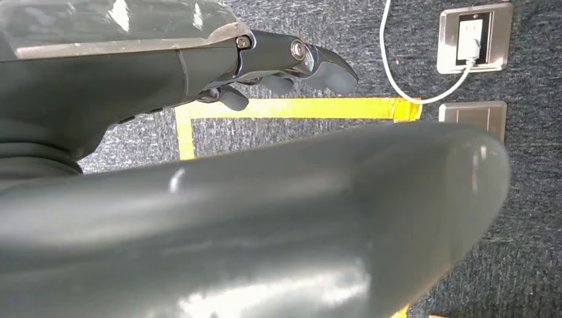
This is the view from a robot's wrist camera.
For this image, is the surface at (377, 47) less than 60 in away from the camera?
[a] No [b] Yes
b
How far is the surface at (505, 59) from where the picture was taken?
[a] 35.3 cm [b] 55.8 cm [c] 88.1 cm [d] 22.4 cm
b
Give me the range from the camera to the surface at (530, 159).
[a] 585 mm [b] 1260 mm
a
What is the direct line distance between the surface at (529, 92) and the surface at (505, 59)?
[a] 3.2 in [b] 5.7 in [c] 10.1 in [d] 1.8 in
a
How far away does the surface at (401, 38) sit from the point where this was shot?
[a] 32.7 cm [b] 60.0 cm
b
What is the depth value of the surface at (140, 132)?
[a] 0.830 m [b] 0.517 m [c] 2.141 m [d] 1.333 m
a
